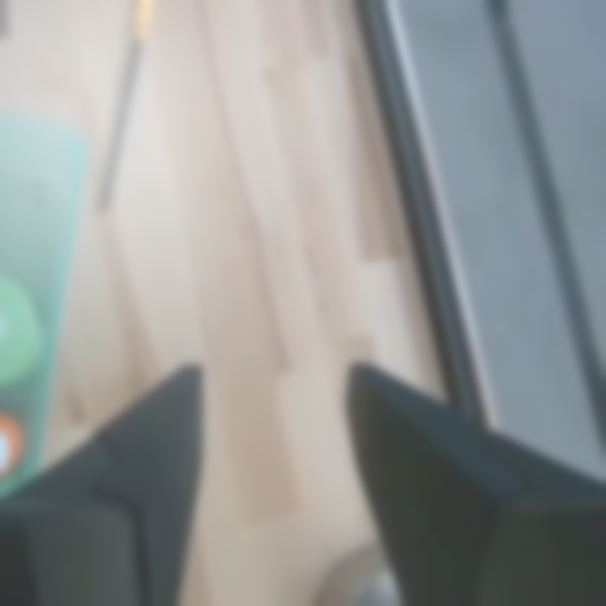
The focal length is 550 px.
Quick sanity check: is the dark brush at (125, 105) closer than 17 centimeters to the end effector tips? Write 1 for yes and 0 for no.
0

